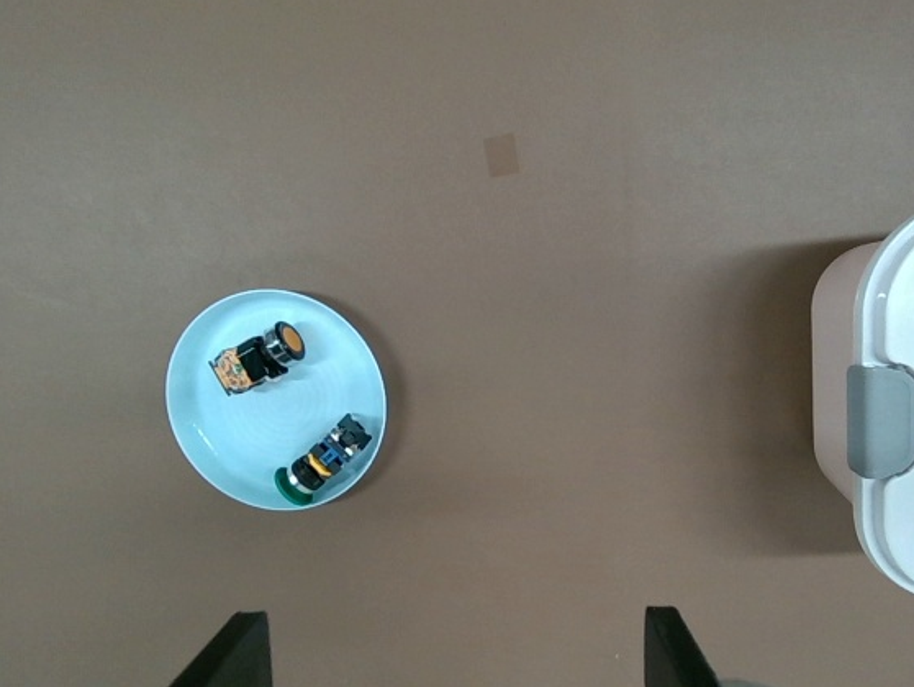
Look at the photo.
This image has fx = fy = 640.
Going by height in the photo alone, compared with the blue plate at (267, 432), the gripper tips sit lower.
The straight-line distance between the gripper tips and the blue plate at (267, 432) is 426mm.
